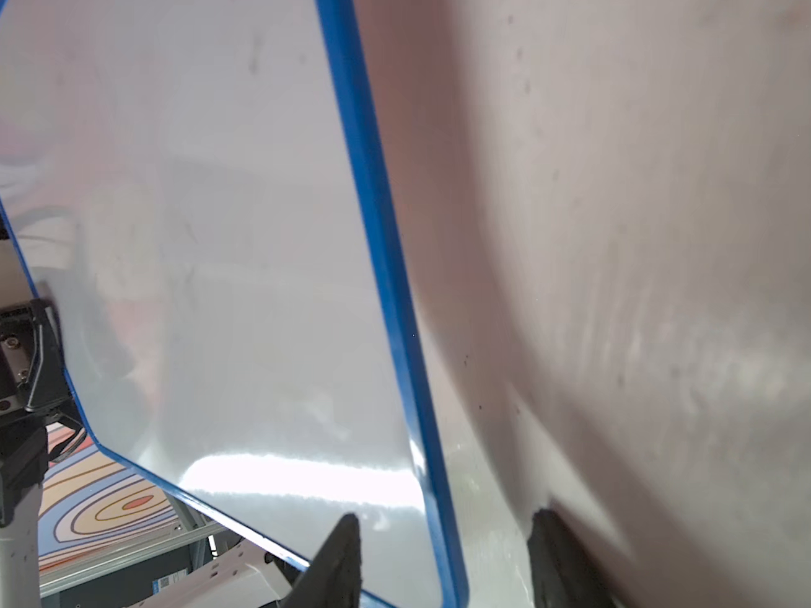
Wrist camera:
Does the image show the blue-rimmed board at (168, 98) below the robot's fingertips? No
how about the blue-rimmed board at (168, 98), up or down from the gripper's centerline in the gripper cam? Up
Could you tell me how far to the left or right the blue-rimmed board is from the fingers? 71 mm left
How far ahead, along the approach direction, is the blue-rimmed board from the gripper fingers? About 49 mm
